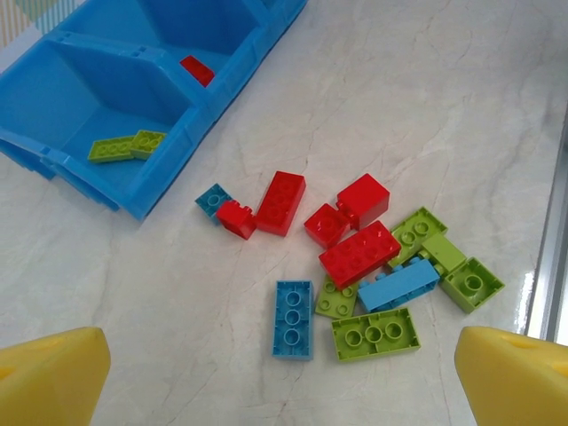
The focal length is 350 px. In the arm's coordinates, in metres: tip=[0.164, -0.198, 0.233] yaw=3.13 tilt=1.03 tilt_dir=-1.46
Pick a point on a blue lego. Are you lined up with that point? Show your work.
Blue lego: at (295, 295)
Where the gripper would land if lowered straight down: (338, 402)
Offset right in the picture ≈ -0.028 m
Offset up in the picture ≈ 0.084 m
Picture right, in the arm's axes = (cos(yaw), sin(yaw)) = (cos(3.13), sin(3.13)) = (-1.000, 0.012)
Picture up, in the arm's axes = (-sin(yaw), cos(yaw)) = (-0.012, -1.000)
Move = offset right · picture right + offset up · picture up = -0.028 · (-1.000, 0.012) + 0.084 · (-0.012, -1.000) = (0.027, -0.084) m
New position = tip + move = (0.164, -0.198) + (0.027, -0.084) = (0.191, -0.282) m
Length of the move = √(0.027² + (-0.084)²) = 0.088 m
Lined up (within 0.02 m)? 0.088 ≥ 0.02, so no
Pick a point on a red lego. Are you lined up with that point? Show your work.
Red lego: at (371, 248)
Where the gripper would land if lowered straight down: (338, 402)
Offset right in the picture ≈ 0.042 m
Offset up in the picture ≈ 0.113 m
Picture right, in the arm's axes = (cos(yaw), sin(yaw)) = (cos(3.13), sin(3.13)) = (-1.000, 0.012)
Picture up, in the arm's axes = (-sin(yaw), cos(yaw)) = (-0.012, -1.000)
Move = offset right · picture right + offset up · picture up = 0.042 · (-1.000, 0.012) + 0.113 · (-0.012, -1.000) = (-0.043, -0.112) m
New position = tip + move = (0.164, -0.198) + (-0.043, -0.112) = (0.121, -0.310) m
Length of the move = √((-0.043)² + (-0.112)²) = 0.120 m
Lined up (within 0.02 m)? 0.120 ≥ 0.02, so no
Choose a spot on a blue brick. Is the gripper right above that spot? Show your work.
Blue brick: at (209, 201)
Where the gripper would land if lowered straight down: (338, 402)
Offset right in the picture ≈ -0.115 m
Offset up in the picture ≈ 0.191 m
Picture right, in the arm's axes = (cos(yaw), sin(yaw)) = (cos(3.13), sin(3.13)) = (-1.000, 0.012)
Picture up, in the arm's axes = (-sin(yaw), cos(yaw)) = (-0.012, -1.000)
Move = offset right · picture right + offset up · picture up = -0.115 · (-1.000, 0.012) + 0.191 · (-0.012, -1.000) = (0.113, -0.192) m
New position = tip + move = (0.164, -0.198) + (0.113, -0.192) = (0.277, -0.390) m
Length of the move = √(0.113² + (-0.192)²) = 0.223 m
Lined up (within 0.02 m)? 0.223 ≥ 0.02, so no
